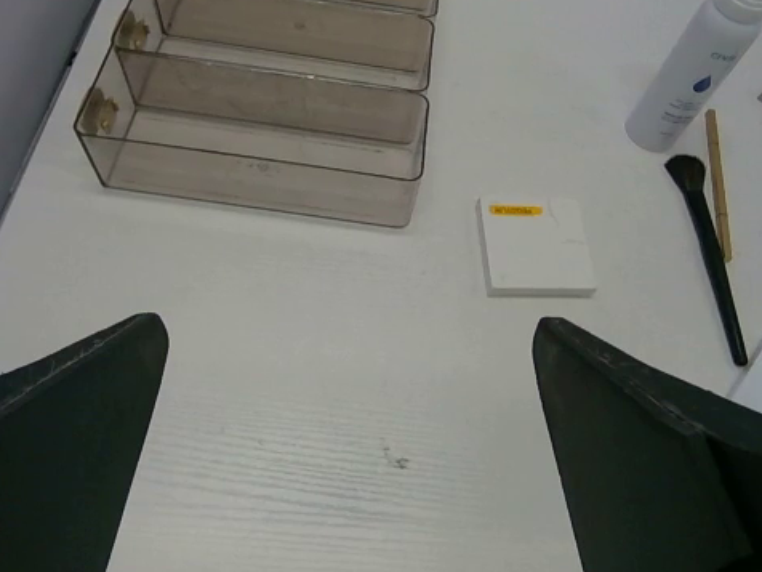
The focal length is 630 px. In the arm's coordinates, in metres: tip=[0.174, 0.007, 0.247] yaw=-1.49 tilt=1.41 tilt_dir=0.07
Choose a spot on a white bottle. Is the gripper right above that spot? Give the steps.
White bottle: pixel (722, 29)
Where the gripper would land: (327, 496)
Offset right in the picture ≈ 0.246 m
Offset up in the picture ≈ 0.273 m
Picture right, in the arm's axes = (cos(yaw), sin(yaw)) = (cos(-1.49), sin(-1.49)) = (0.081, -0.997)
Picture up, in the arm's axes = (-sin(yaw), cos(yaw)) = (0.997, 0.081)
Move = offset right * picture right + offset up * picture up = 0.246 * (0.081, -0.997) + 0.273 * (0.997, 0.081) = (0.292, -0.223) m
Target = tip + move = (0.174, 0.007) + (0.292, -0.223) = (0.466, -0.216) m
Distance to move = sqrt(0.292^2 + (-0.223)^2) = 0.367 m
Lined up (within 0.02 m)? 0.367 >= 0.02, so no
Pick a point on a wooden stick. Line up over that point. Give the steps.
Wooden stick: pixel (716, 185)
Where the gripper would land: (327, 496)
Offset right in the picture ≈ 0.299 m
Offset up in the picture ≈ 0.238 m
Picture right, in the arm's axes = (cos(yaw), sin(yaw)) = (cos(-1.49), sin(-1.49)) = (0.081, -0.997)
Picture up, in the arm's axes = (-sin(yaw), cos(yaw)) = (0.997, 0.081)
Move = offset right * picture right + offset up * picture up = 0.299 * (0.081, -0.997) + 0.238 * (0.997, 0.081) = (0.262, -0.279) m
Target = tip + move = (0.174, 0.007) + (0.262, -0.279) = (0.436, -0.272) m
Distance to move = sqrt(0.262^2 + (-0.279)^2) = 0.383 m
Lined up to begin with (within 0.02 m)? 0.383 >= 0.02, so no
